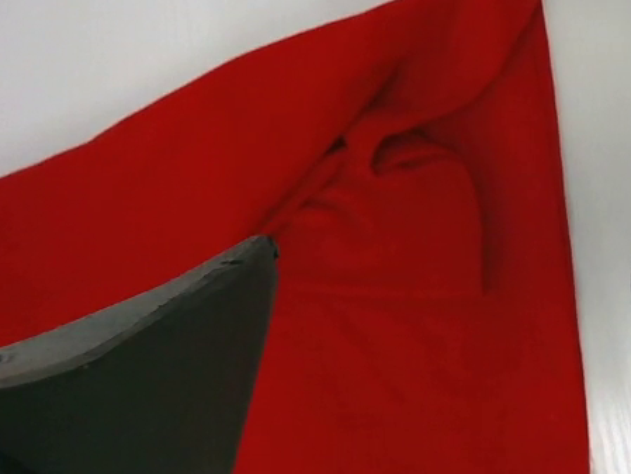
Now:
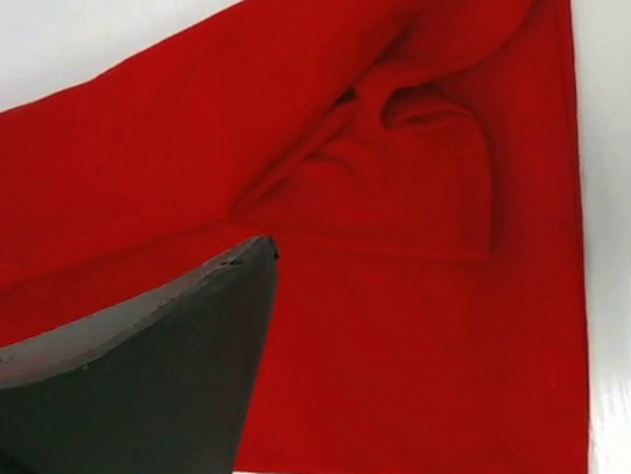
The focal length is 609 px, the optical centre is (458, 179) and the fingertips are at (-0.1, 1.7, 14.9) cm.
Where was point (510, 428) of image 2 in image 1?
[512, 462]
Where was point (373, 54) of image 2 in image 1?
[360, 103]
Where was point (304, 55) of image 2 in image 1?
[295, 108]
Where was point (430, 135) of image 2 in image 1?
[419, 179]
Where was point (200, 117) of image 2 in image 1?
[197, 171]
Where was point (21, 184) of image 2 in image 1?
[25, 245]
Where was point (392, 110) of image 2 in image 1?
[382, 156]
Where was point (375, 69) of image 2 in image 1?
[364, 118]
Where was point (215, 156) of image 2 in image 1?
[213, 208]
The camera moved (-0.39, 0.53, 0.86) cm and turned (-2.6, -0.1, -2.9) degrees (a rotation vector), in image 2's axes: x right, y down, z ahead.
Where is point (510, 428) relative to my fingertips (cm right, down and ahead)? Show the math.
In image 1: (512, 462)
Lens distortion: small
Without the rotation = (512, 462) rotated by (2.6, 0.1, 2.9) degrees = (499, 431)
Parallax in x = 499 - 510 = -11 px
Pixels from centre = 499 - 458 = 41 px
Depth = (focal length * move right - pixels from centre * move ahead) / parallax = (609 * (-0.39) - 41 * 0.86) / (-11) = (-237.51 - 35.26) / (-11) = -272.77 / (-11) = 24.8 cm
Right of the camera = (x - centre x) * depth / focal length = (510 - 458) * 24.8 / 609 = 2.1 cm
Down from the camera = (y - centre y) * depth / focal length = (428 - 179) * 24.8 / 609 = 10.1 cm
From the fingertips = (right, down, depth) - fingertips = (2.1, 10.1, 24.8) - (-0.1, 1.7, 14.9) = (2.2, 8.4, 9.9) cm
Between the fingers? no
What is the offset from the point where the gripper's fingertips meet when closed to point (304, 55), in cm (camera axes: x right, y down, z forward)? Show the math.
In image 1: (295, 108)
Lens distortion: small
Without the rotation = (295, 108) rotated by (2.6, 0.1, 2.9) degrees = (300, 72)
Parallax in y = 72 - 55 = 17 px
Pixels from centre = 72 - 179 = -107 px
Depth = (focal length * move down - pixels from centre * move ahead) / parallax = (609 * 0.53 - (-107) * 0.86) / 17 = (322.77 - (-92.02)) / 17 = 414.79 / 17 = 24.4 cm
Right of the camera = (x - centre x) * depth / focal length = (304 - 458) * 24.4 / 609 = -6.2 cm
Down from the camera = (y - centre y) * depth / focal length = (55 - 179) * 24.4 / 609 = -5.0 cm
From the fingertips = (right, down, depth) - fingertips = (-6.2, -5.0, 24.4) - (-0.1, 1.7, 14.9) = (-6.1, -6.7, 9.5) cm
Between the fingers? no
